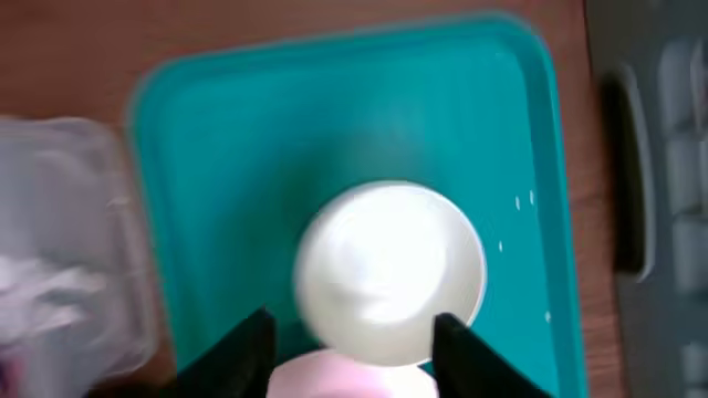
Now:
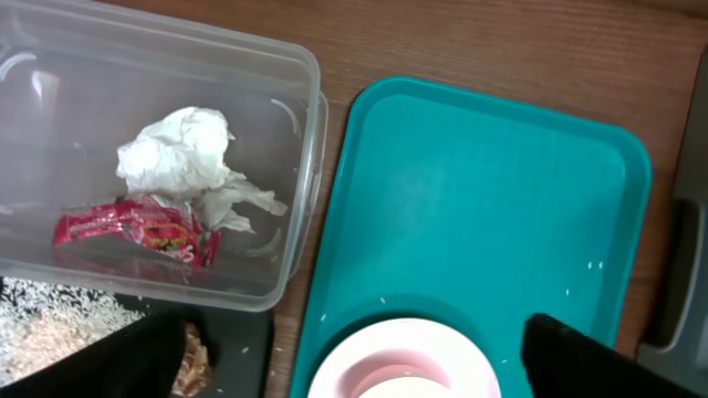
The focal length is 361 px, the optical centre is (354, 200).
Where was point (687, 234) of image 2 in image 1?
[625, 117]
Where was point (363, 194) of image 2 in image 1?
[199, 222]
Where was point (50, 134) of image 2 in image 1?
out of view
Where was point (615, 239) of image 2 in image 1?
[538, 157]
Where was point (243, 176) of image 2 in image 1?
[36, 260]
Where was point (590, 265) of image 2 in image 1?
[518, 203]
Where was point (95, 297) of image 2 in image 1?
out of view
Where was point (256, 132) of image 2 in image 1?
[39, 199]
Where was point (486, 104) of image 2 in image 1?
[301, 52]
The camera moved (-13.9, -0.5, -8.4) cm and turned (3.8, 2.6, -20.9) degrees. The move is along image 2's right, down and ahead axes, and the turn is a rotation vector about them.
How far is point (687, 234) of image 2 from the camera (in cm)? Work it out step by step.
Match in image 1: (625, 117)
Lens distortion: small
Corrected for the turn = (625, 117) rotated by (-3.8, -2.6, 20.9) degrees = (606, 239)
Disparity in x = 606 - 687 = -81 px
Pixels from centre = 606 - 354 = 252 px
Depth = (focal length * move right - pixels from centre * move ahead) / disparity = (361 * (-13.9) - 252 * (-8.4)) / (-81) = (-5017.9 - (-2116.8)) / (-81) = -2901.1 / (-81) = 35.8 cm
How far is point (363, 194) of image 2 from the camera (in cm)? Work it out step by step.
Match in image 1: (199, 222)
Lens distortion: small
Corrected for the turn = (199, 222) rotated by (-3.8, -2.6, 20.9) degrees = (177, 185)
Disparity in x = 177 - 363 = -186 px
Pixels from centre = 177 - 354 = -177 px
Depth = (focal length * move right - pixels from centre * move ahead) / disparity = (361 * (-13.9) - (-177) * (-8.4)) / (-186) = (-5017.9 - 1486.8) / (-186) = -6504.7 / (-186) = 35.0 cm
